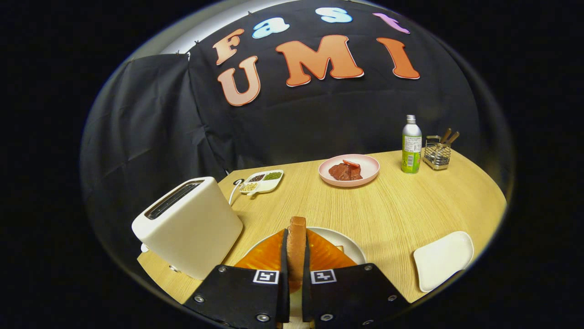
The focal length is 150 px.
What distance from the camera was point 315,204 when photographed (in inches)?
14.69

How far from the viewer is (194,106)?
748 mm

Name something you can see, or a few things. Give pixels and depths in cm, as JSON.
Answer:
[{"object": "toaster", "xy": [189, 226], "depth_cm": 17.4}]

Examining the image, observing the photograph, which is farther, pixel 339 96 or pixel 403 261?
pixel 339 96

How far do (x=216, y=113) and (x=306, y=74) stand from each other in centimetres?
61.4

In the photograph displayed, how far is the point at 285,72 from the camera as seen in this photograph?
1.886ft

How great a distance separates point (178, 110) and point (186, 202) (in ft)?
2.925

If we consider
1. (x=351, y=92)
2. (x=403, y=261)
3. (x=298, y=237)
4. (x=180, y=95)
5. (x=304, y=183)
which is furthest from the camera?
(x=180, y=95)

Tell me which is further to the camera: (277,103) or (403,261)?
(277,103)

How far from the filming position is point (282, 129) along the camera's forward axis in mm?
752

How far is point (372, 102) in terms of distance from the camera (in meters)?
0.541

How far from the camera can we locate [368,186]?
39.0 cm

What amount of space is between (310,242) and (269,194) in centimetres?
37.4

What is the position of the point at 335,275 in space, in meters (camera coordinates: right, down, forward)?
(0.022, 0.068, 0.062)

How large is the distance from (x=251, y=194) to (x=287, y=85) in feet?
1.930

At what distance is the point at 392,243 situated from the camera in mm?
195

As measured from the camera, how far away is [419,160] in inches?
13.60

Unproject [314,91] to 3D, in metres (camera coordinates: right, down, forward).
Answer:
(0.086, -0.420, 0.597)
